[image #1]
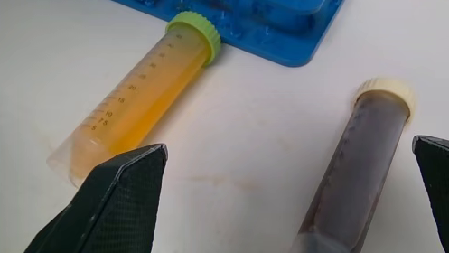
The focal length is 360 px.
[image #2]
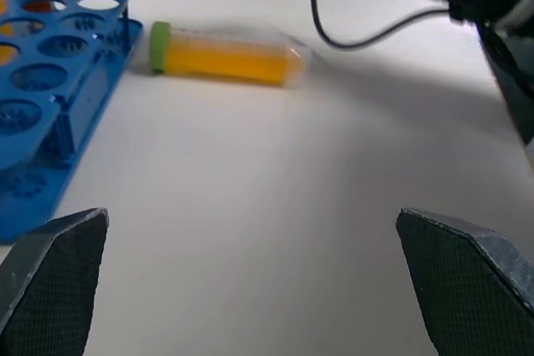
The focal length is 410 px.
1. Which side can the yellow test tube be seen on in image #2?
Left
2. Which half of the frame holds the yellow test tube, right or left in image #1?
Left
